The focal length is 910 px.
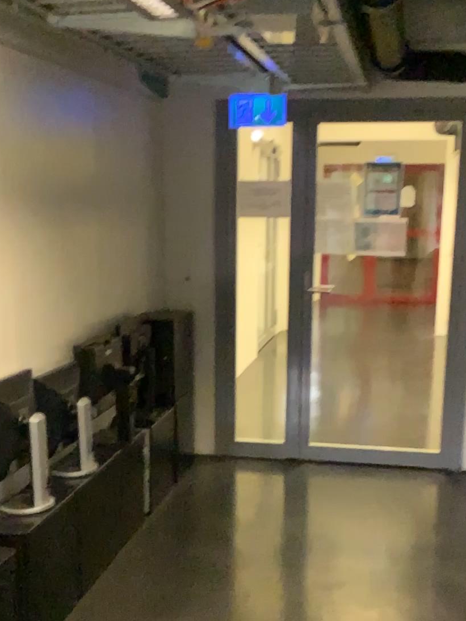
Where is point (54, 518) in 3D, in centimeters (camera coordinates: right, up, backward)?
(-67, -78, -337)

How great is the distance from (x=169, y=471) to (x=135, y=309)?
90cm

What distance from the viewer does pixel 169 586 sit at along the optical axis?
3637 mm

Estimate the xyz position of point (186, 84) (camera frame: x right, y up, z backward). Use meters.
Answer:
(-0.24, 1.15, -4.80)

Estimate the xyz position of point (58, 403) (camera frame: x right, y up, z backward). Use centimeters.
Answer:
(-69, -37, -359)

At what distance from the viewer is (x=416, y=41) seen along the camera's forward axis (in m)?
4.43

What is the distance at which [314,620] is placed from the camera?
3.35 metres

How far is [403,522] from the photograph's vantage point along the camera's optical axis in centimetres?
438

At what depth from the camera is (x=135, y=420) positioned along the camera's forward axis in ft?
14.7

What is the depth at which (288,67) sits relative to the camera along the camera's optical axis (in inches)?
163

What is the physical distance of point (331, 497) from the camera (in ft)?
15.7

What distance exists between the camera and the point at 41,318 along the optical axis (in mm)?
3650

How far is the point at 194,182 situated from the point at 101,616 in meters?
2.49

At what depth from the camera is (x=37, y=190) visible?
11.8 ft
